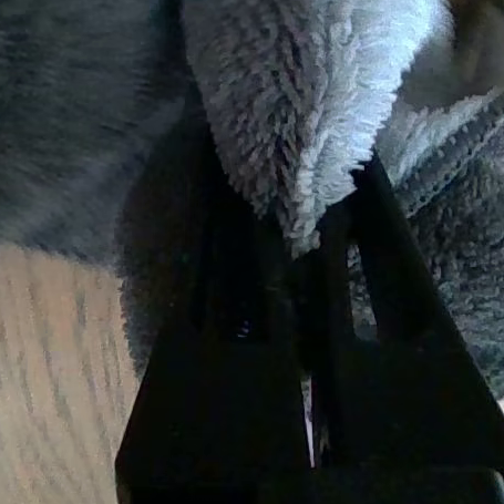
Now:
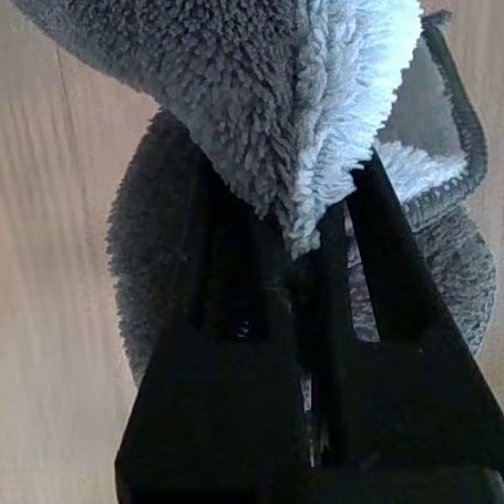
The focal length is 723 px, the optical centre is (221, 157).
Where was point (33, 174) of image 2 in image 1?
out of view
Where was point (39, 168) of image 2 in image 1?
out of view
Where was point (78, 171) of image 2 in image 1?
out of view
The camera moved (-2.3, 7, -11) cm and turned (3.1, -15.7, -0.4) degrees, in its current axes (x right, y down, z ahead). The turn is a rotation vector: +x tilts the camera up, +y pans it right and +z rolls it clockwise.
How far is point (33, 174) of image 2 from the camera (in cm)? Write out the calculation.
Match in image 1: out of view, so can't triangulate
Depth by eye ≈ 30.3 cm
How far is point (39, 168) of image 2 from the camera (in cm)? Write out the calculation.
Match in image 1: out of view, so can't triangulate
Depth by eye ≈ 30.2 cm
